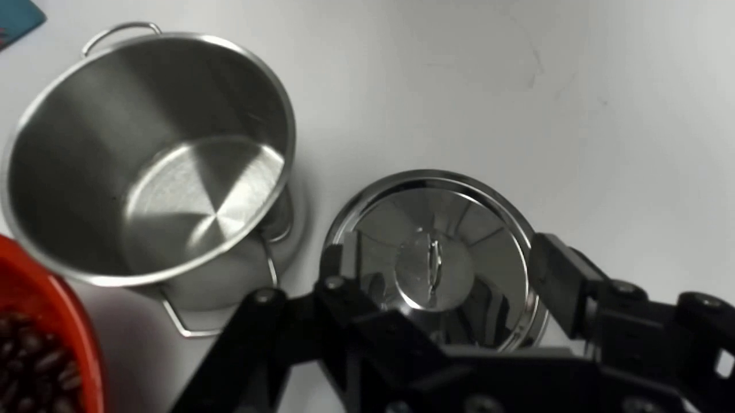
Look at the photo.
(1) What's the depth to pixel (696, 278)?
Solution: about 18.6 centimetres
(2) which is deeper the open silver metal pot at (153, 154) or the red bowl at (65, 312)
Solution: the open silver metal pot
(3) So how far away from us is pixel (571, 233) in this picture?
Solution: about 19.6 centimetres
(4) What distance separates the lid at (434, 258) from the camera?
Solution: about 18.6 centimetres
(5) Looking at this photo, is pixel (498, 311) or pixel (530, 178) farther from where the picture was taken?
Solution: pixel (530, 178)
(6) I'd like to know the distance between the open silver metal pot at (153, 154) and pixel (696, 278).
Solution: about 24.8 centimetres
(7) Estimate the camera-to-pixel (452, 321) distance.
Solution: about 17.7 centimetres
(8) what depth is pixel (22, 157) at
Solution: about 13.9 centimetres
